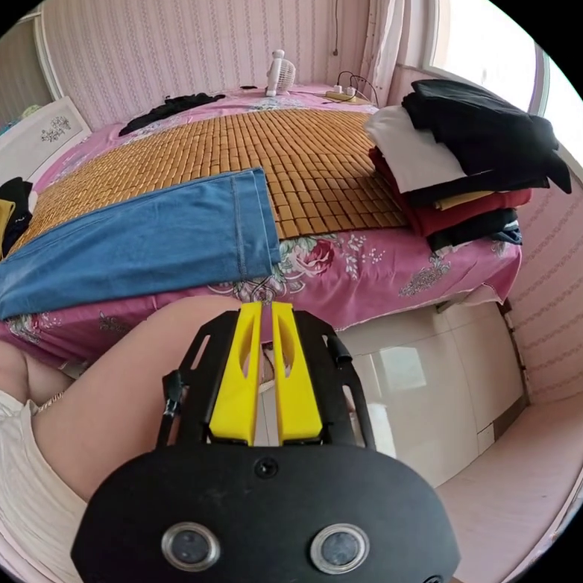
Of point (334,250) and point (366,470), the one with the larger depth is point (334,250).
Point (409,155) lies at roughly 269 mm from the camera.
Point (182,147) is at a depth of 545 mm.
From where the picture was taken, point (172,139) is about 603 mm away.
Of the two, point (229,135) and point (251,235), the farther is point (229,135).
